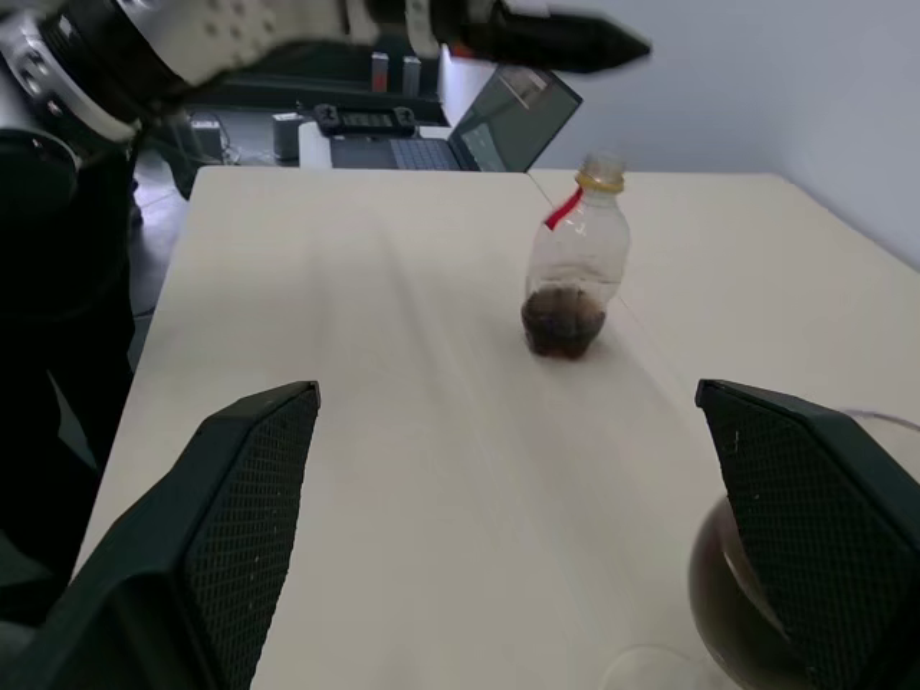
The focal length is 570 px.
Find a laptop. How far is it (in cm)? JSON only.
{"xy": [490, 124], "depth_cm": 101.1}
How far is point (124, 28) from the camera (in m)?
0.274
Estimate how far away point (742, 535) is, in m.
0.089
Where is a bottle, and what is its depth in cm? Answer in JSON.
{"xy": [575, 273], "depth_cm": 39.4}
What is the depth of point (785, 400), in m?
0.085
